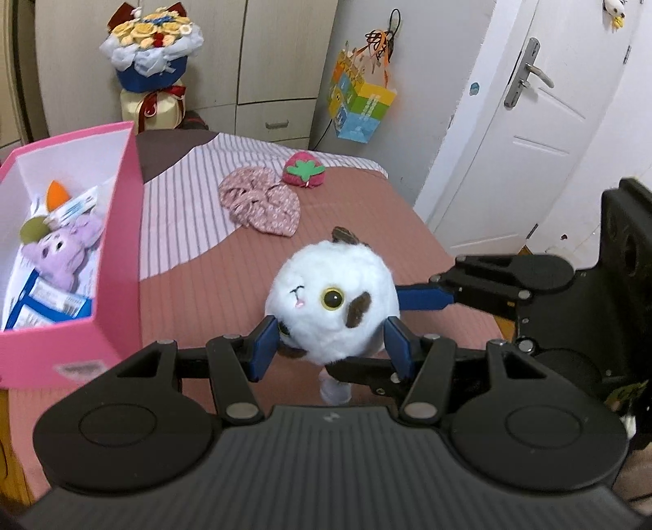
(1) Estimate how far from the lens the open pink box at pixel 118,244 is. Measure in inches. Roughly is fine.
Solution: 8in.
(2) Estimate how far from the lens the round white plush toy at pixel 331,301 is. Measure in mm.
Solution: 145mm.
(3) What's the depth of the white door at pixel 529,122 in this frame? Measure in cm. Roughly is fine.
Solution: 72cm.
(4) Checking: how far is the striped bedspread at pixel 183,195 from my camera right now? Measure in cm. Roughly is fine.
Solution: 38cm.
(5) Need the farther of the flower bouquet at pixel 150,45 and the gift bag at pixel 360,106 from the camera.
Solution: The gift bag.
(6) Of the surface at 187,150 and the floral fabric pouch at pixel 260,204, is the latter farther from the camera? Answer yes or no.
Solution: No.
